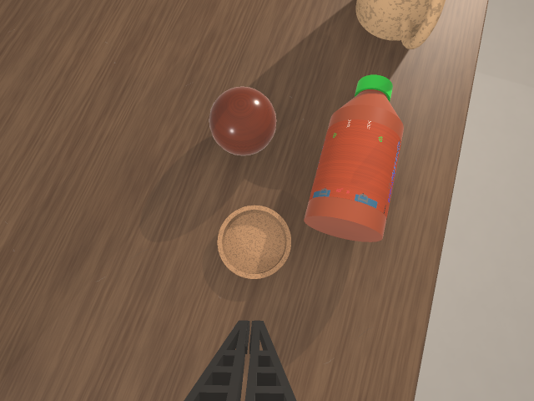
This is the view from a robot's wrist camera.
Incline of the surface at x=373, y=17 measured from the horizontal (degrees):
85
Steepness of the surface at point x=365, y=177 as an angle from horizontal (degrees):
5
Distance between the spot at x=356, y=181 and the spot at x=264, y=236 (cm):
9.2
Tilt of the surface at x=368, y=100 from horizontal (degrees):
36
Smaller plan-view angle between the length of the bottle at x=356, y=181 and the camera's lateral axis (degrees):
74
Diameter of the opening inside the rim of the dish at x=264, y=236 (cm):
5.3
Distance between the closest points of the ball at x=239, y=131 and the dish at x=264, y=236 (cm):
4.3
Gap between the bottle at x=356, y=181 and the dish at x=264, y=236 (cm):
1.5
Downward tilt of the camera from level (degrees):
74
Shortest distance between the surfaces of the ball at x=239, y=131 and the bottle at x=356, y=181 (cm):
4.2
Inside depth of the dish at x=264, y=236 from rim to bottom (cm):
0.8
